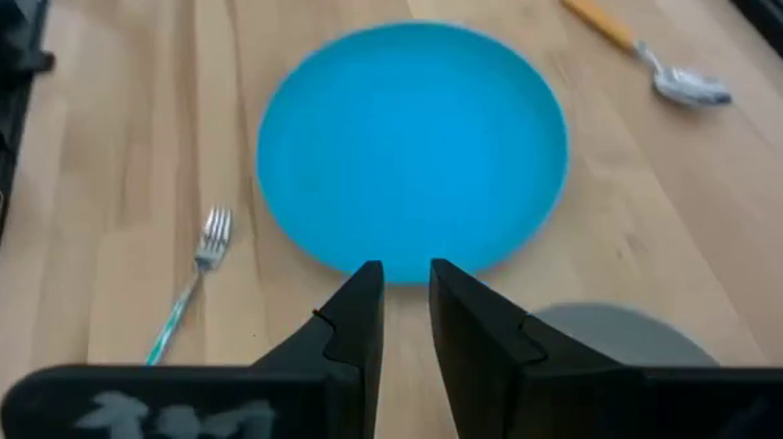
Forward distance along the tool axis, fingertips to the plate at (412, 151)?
25.1cm
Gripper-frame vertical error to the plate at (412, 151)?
2.8cm down
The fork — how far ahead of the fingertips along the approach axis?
21.0cm
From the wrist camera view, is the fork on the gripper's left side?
yes
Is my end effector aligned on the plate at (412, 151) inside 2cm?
no
